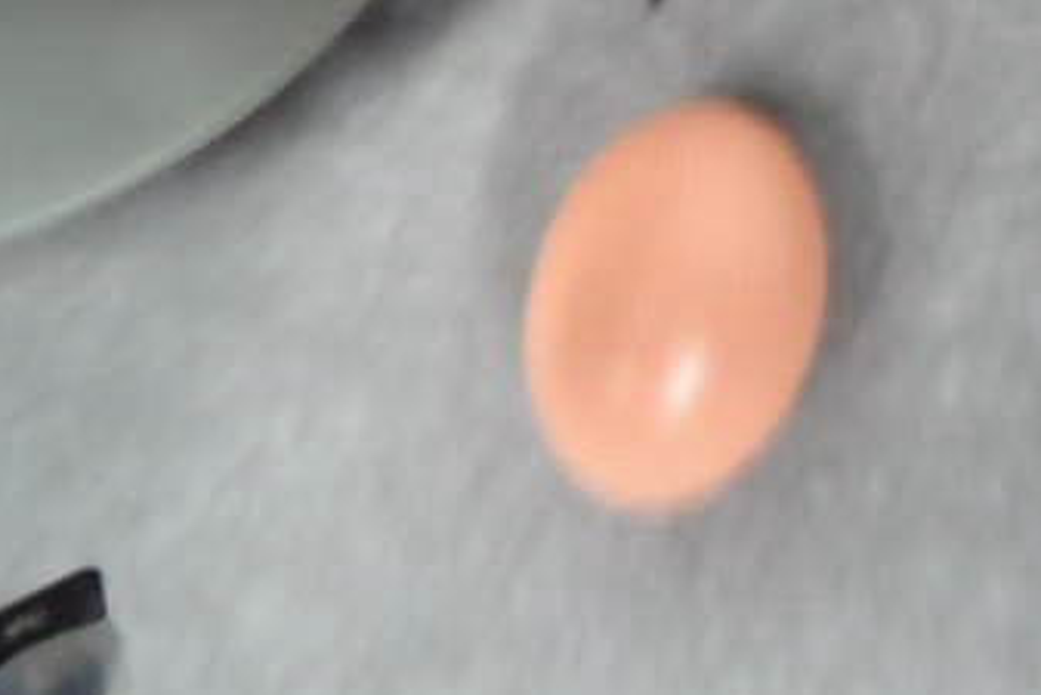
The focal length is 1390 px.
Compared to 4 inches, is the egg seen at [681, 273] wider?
no
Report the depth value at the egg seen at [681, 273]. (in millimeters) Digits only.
196
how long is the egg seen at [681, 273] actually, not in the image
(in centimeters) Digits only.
6.2
